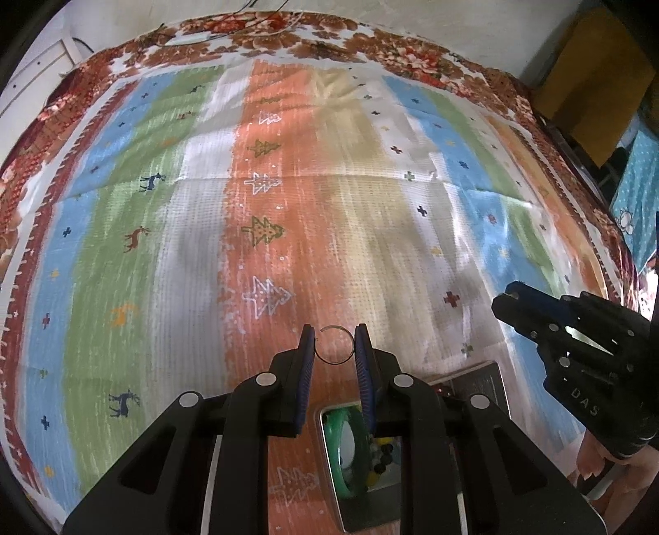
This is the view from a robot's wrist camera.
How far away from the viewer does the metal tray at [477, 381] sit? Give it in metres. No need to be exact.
0.15 m.
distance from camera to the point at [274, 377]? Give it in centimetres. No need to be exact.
8 cm.
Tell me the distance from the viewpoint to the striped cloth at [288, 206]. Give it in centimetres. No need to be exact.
26 cm.
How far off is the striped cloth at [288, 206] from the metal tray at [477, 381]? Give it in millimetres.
241 mm.
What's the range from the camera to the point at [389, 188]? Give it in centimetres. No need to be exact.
30 cm.
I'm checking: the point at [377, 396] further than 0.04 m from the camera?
Yes.
